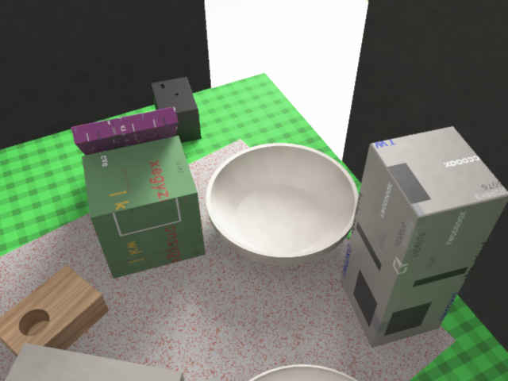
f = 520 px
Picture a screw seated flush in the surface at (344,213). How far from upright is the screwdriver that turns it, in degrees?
51°.

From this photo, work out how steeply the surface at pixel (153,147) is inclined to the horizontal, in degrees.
0°.

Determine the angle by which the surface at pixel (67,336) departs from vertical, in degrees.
0°.

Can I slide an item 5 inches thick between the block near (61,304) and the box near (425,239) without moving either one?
Yes.

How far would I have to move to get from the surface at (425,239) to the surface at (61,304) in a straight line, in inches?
12 inches.

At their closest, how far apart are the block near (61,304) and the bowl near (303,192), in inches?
5 inches.

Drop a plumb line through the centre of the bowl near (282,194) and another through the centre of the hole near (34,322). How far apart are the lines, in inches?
10 inches.

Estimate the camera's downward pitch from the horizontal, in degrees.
48°.

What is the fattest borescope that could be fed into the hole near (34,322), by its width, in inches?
1 inch.

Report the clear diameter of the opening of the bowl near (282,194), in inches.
6 inches.

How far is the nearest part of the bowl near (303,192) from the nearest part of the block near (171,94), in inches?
3 inches.

